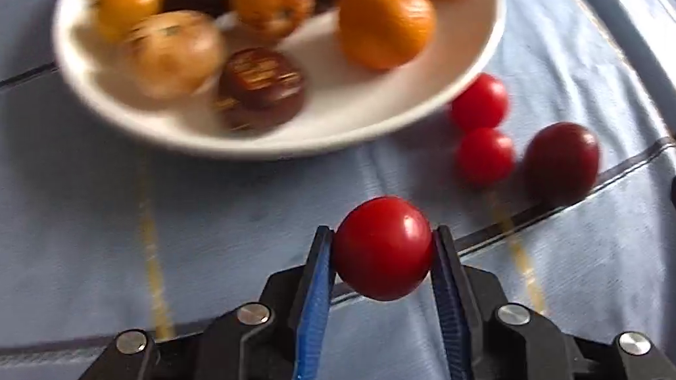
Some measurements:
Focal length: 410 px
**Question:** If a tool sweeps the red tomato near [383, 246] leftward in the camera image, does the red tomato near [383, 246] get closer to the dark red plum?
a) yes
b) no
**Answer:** b

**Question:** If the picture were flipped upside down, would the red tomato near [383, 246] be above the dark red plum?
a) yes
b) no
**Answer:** a

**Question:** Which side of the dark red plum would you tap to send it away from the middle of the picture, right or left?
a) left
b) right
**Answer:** a

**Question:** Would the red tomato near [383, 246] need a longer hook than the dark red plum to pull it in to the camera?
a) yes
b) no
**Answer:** b

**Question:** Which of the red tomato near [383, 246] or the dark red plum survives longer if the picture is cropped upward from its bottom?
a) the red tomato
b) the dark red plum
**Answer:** b

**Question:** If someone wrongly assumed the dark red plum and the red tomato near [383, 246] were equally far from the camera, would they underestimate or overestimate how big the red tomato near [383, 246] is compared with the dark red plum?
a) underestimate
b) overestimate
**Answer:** b

